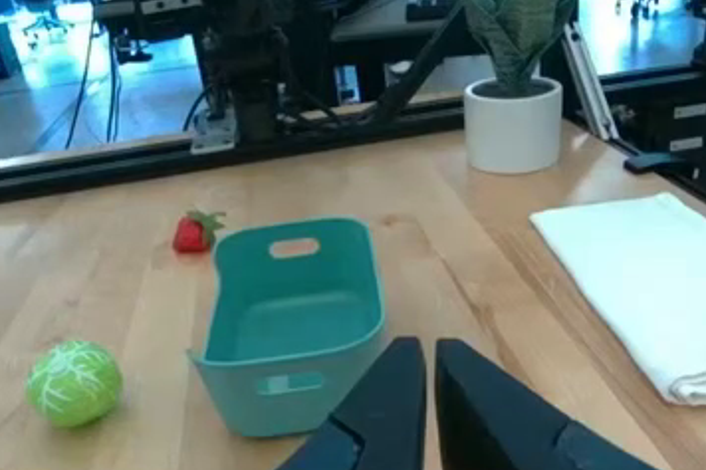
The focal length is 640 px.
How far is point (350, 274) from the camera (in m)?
0.455
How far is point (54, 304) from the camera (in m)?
0.507
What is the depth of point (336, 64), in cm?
113.9
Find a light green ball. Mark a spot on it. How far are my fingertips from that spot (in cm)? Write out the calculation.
Where the fingertips would meet: pixel (433, 371), depth: about 11.0 cm
Light green ball: pixel (76, 375), depth: about 35.8 cm
Forward = object depth - fingertip depth = 35.8 - 11.0 = 24.8 cm
Right of the fingertips: about -17.6 cm
Down from the fingertips: about 4.6 cm
Straight-line distance = sqrt(forward^2 + right^2 + down^2) = sqrt(24.8^2 + (-17.6)^2 + 4.6^2) = 30.8 cm
